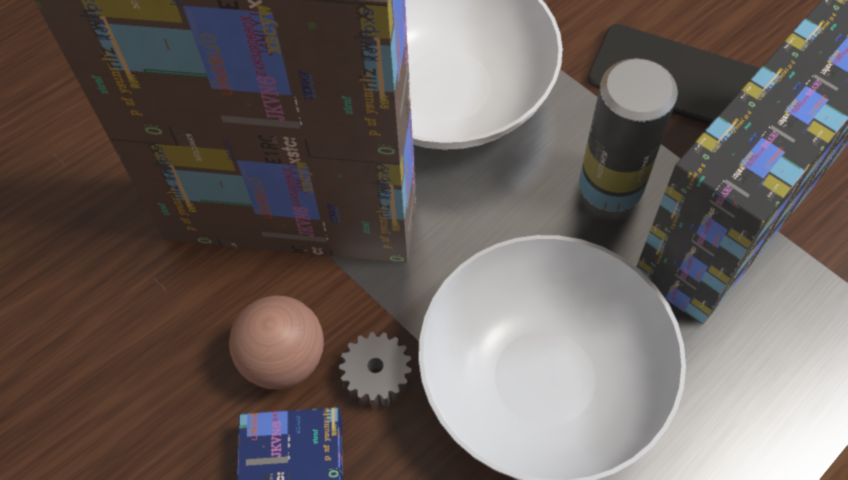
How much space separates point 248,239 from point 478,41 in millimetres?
271

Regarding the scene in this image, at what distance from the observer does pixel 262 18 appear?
20.76 inches

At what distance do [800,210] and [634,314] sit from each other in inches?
7.11

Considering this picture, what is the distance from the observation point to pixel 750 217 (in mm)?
603

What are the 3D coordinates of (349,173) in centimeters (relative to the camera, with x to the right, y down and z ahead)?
(-5.0, -4.5, 65.9)

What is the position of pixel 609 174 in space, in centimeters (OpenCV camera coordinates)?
(13.9, -4.9, 73.8)

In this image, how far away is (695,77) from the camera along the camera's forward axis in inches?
32.99

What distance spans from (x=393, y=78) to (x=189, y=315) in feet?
0.958

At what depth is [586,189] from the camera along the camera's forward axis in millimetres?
778

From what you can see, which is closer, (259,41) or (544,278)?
(259,41)

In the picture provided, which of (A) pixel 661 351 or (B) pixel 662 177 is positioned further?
(B) pixel 662 177

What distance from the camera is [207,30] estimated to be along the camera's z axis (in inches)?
21.32

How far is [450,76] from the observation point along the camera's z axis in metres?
0.848

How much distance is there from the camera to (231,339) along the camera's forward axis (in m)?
0.690

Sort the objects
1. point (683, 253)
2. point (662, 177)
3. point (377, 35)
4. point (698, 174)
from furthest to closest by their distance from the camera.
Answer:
point (662, 177), point (683, 253), point (698, 174), point (377, 35)

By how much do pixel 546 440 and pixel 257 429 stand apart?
0.664ft

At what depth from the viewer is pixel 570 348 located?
0.728 meters
